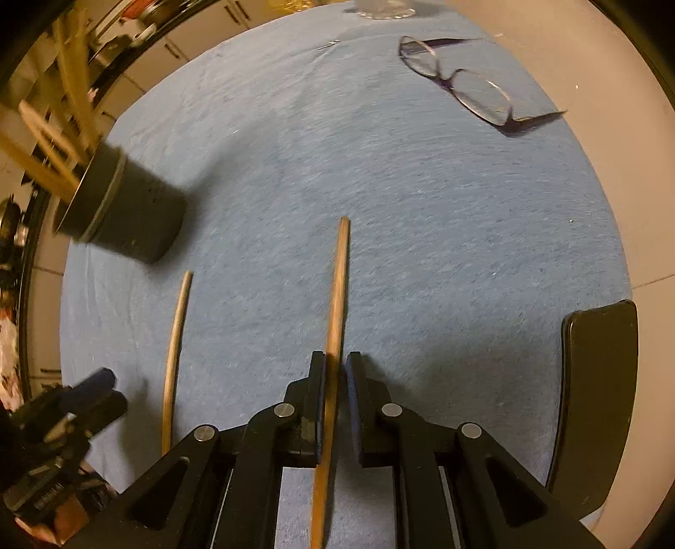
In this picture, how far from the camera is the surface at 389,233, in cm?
about 13.8 centimeters
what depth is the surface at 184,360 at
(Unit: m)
about 0.161 meters
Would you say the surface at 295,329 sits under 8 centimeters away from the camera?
no
